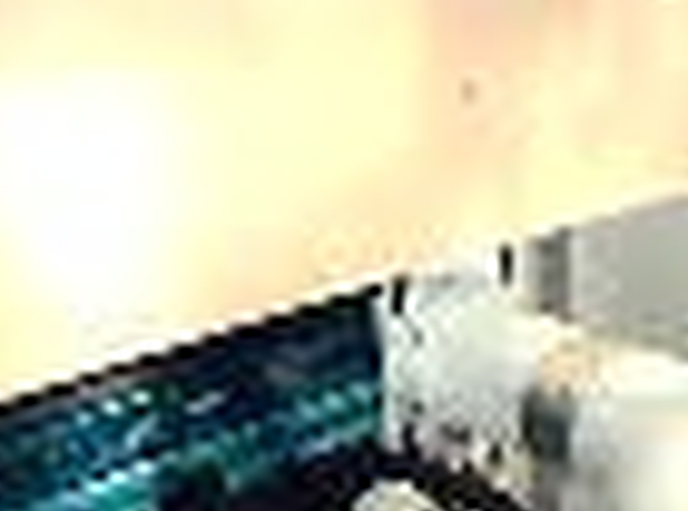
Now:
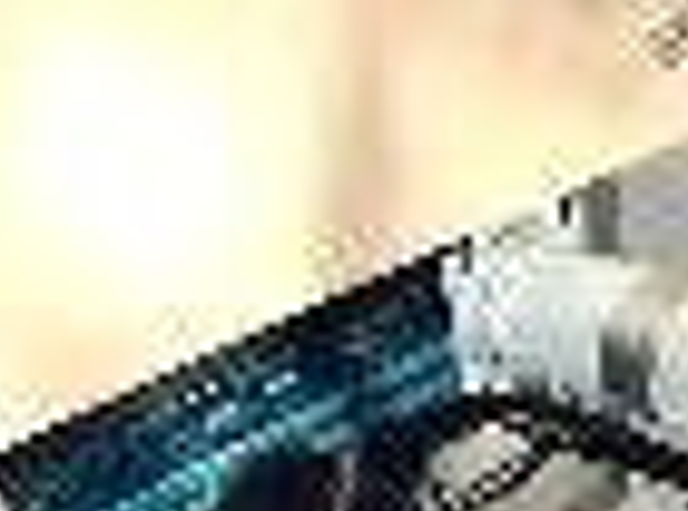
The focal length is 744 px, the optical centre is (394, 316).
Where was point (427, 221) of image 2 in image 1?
[362, 260]
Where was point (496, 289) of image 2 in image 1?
[426, 335]
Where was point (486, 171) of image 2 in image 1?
[428, 219]
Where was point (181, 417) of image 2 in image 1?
[97, 425]
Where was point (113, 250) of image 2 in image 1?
[47, 250]
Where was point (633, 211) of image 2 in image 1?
[580, 284]
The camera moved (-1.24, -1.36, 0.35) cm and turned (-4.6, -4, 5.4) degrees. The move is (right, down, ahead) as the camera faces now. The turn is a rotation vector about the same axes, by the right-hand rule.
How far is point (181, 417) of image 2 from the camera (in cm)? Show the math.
Match in image 1: (97, 425)
Lens distortion: too large to triangulate
Depth by eye ~ 45.4 cm
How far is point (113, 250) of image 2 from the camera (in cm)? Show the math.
Match in image 1: (47, 250)
Lens distortion: too large to triangulate
Depth by eye ~ 34.8 cm
